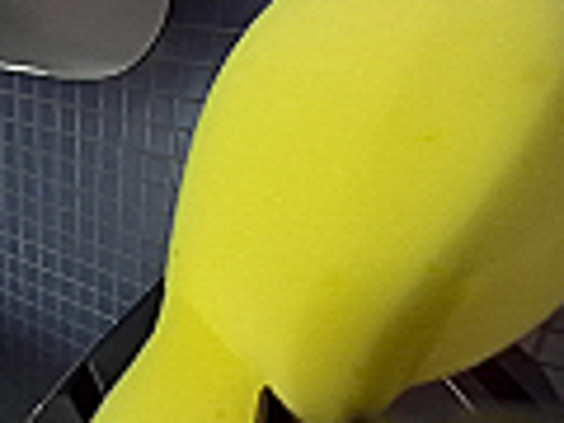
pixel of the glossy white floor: No glossy white floor visible
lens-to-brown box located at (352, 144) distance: Not found
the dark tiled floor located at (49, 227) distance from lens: 31.2 inches
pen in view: False
